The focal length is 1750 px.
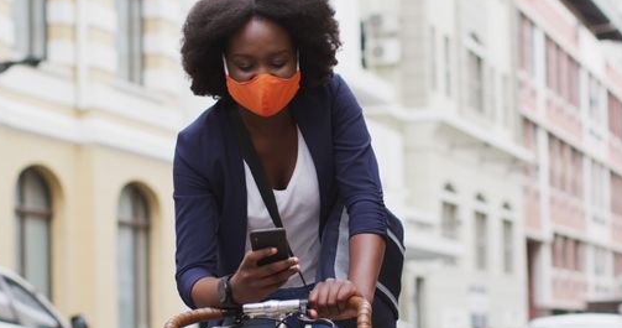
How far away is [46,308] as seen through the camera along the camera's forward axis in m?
13.5

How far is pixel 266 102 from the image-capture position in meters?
4.36

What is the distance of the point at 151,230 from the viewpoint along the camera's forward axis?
25059 millimetres

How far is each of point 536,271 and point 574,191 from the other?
727 centimetres

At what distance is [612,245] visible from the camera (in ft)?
224

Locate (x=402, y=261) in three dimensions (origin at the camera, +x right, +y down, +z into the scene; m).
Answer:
(0.24, 0.25, 4.56)

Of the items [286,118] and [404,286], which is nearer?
[286,118]

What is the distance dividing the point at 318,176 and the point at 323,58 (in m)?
0.31

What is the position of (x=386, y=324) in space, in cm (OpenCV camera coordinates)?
(19, 41, 448)

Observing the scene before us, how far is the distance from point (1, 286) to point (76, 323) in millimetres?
1016

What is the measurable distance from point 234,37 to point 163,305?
20690 millimetres

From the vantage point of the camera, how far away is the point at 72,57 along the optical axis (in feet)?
74.3

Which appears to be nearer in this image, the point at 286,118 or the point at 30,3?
the point at 286,118

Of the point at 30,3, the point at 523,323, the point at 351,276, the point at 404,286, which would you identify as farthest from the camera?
the point at 523,323

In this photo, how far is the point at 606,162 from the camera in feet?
223

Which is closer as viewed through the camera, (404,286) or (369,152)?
(369,152)

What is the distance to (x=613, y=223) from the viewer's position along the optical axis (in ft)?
229

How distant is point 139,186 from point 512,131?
1003 inches

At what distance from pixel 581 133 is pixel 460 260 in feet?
64.9

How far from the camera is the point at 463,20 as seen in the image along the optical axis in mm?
44160

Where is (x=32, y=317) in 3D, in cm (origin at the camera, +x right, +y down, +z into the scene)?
(-213, 117, 1333)

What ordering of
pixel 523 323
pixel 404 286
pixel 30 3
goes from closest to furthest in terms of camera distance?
pixel 30 3, pixel 404 286, pixel 523 323

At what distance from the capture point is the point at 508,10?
162ft
